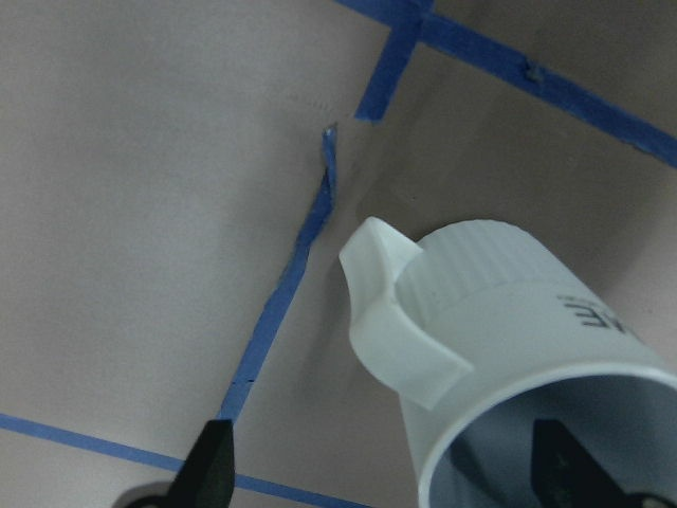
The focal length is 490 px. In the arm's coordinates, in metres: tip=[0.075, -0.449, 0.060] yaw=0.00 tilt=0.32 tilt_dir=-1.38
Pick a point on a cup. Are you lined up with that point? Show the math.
Cup: pixel (490, 339)
Going straight down, the gripper lands at: (359, 320)
Offset right in the image ≈ 0.028 m
Offset up in the image ≈ 0.043 m (measured parallel to the ground, though from here the point appears below the landing spot)
Image right, in the arm's axes = (cos(yaw), sin(yaw)) = (cos(0.00), sin(0.00)) = (1.000, 0.000)
Image up, in the arm's axes = (-sin(yaw), cos(yaw)) = (0.000, 1.000)
Move = offset right × image right + offset up × image up = 0.028 × (1.000, 0.000) + 0.043 × (0.000, 1.000) = (0.028, 0.043) m
New position = tip + move = (0.075, -0.449) + (0.028, 0.043) = (0.103, -0.406) m
Distance to move = √(0.028² + 0.043²) = 0.051 m
Lined up (within 0.02 m)? 0.051 ≥ 0.02, so no
